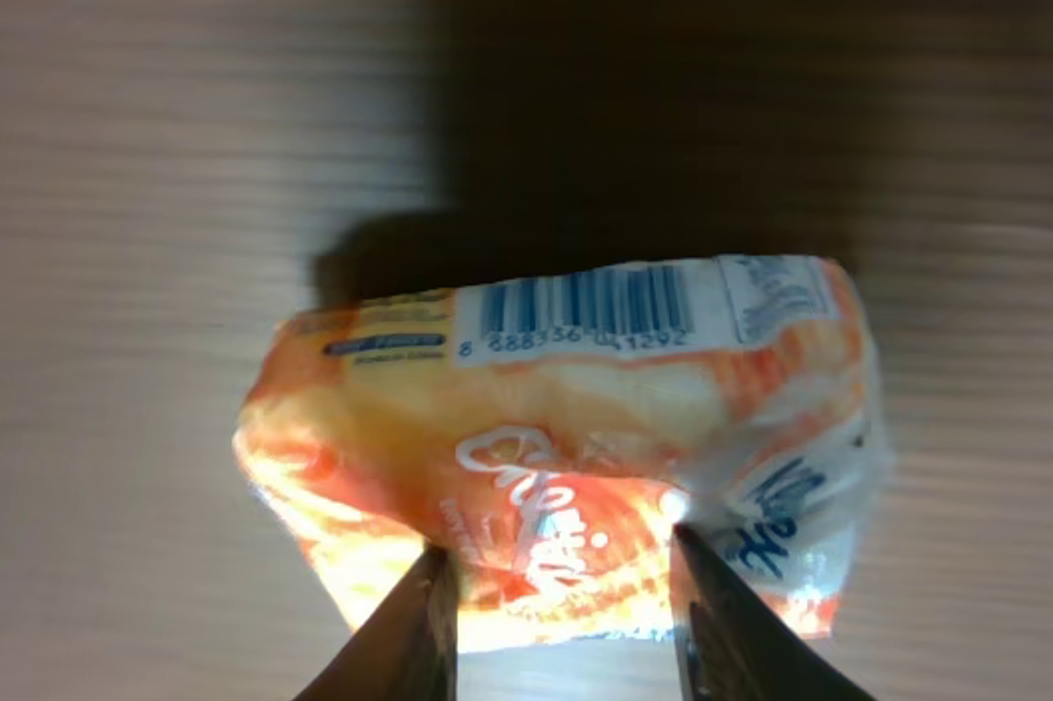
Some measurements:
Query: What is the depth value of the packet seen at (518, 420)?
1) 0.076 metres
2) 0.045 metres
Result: 1
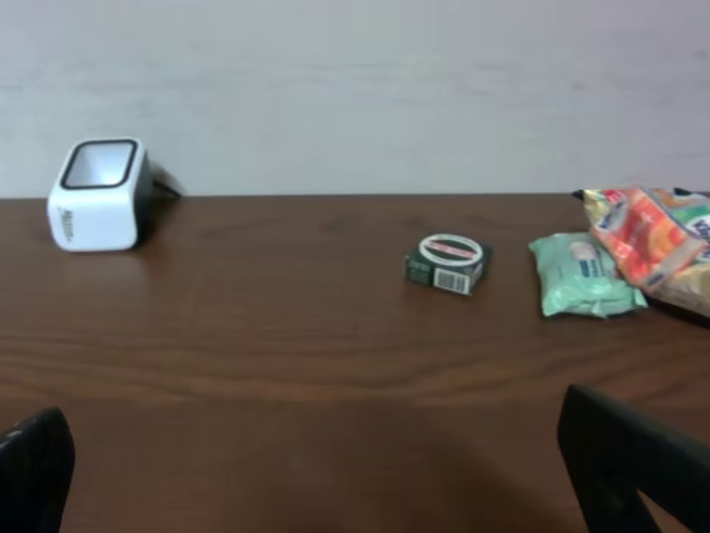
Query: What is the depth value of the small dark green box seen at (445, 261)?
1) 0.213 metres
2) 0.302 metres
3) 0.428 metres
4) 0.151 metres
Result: 3
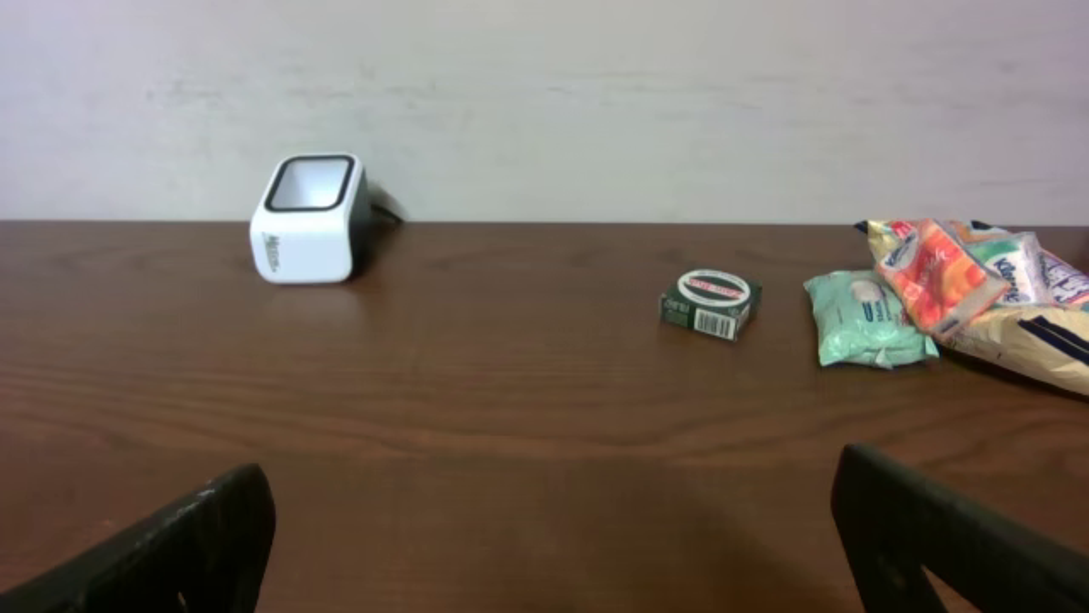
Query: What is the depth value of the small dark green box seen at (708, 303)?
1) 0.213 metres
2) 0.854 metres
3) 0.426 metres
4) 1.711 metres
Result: 3
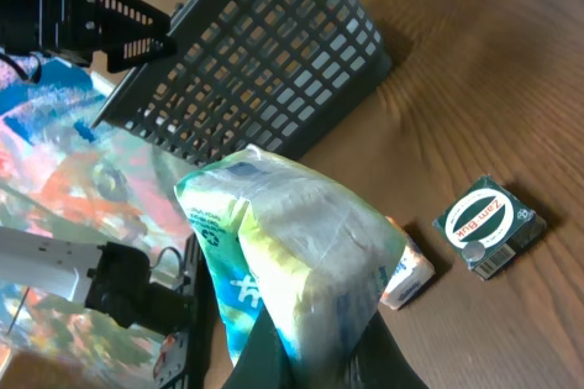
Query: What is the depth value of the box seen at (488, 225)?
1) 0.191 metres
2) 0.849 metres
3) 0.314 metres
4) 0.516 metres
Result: 3
